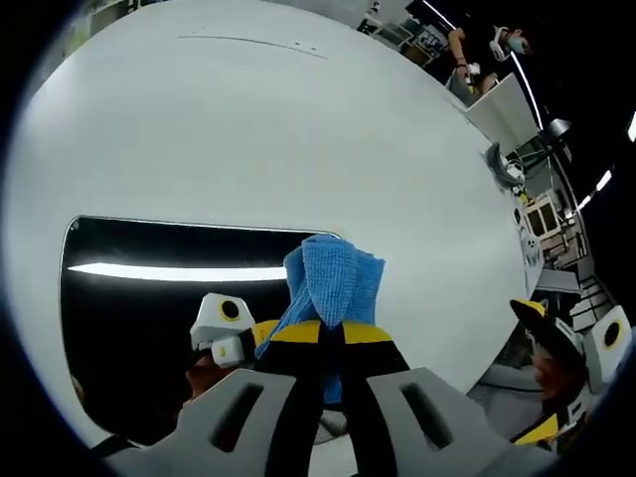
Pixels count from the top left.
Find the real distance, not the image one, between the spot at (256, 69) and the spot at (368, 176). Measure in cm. 21.8 centimeters
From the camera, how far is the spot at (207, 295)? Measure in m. 0.108 meters
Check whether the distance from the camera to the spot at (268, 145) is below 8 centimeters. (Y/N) N
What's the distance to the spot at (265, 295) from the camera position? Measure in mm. 125 millimeters
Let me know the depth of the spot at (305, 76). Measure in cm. 24.8 centimeters
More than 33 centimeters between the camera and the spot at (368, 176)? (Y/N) N
